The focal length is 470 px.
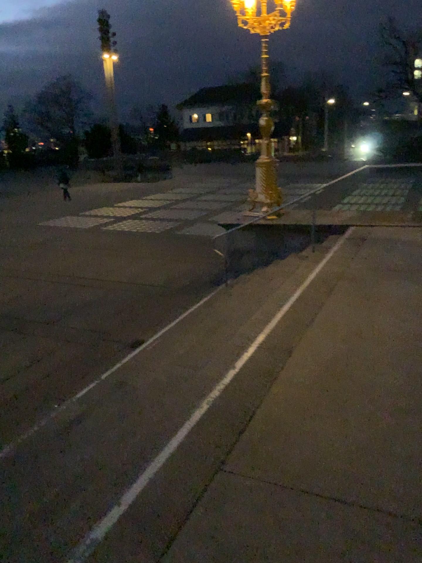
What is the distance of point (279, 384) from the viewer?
2.93m

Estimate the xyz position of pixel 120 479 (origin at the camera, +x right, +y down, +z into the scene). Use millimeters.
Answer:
(-440, 1007, 2312)

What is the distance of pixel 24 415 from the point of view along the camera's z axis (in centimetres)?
470

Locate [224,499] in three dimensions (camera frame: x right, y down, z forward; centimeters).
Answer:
(6, 97, 204)

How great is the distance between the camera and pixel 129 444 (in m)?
2.73

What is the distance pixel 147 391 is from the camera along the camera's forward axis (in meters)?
3.59

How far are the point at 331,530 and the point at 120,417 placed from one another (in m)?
1.80

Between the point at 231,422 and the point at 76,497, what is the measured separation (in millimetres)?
865

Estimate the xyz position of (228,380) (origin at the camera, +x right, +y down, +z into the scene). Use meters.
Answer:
(0.12, 0.68, 3.01)

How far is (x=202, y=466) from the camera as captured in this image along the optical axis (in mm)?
2252

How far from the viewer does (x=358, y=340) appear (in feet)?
11.3

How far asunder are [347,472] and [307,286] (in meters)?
2.76

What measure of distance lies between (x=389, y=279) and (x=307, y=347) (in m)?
1.71

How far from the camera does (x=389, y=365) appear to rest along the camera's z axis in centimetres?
306

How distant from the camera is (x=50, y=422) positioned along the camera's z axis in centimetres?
406

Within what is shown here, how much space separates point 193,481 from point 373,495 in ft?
2.59

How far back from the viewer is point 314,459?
2242 mm
